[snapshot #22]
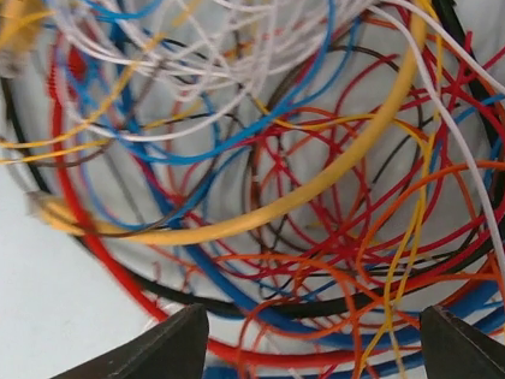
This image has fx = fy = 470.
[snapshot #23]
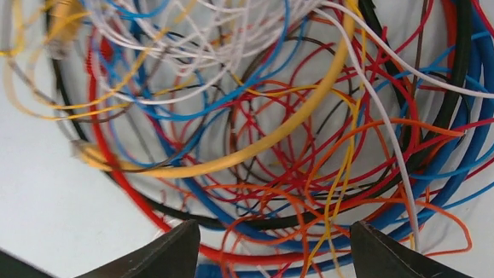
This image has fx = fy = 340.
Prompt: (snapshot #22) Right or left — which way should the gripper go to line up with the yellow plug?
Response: left

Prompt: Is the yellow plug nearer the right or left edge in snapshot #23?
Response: left

